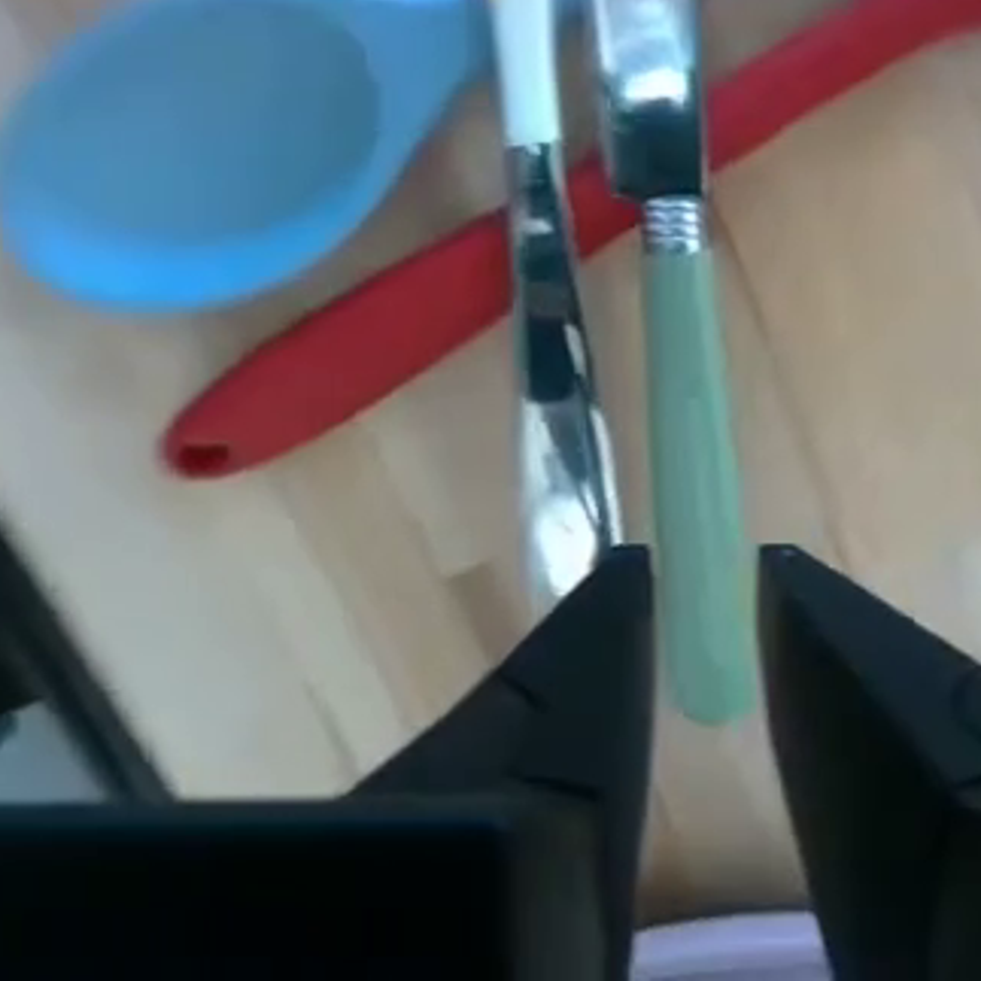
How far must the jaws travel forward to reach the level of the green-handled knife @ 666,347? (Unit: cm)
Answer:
roughly 8.1 cm
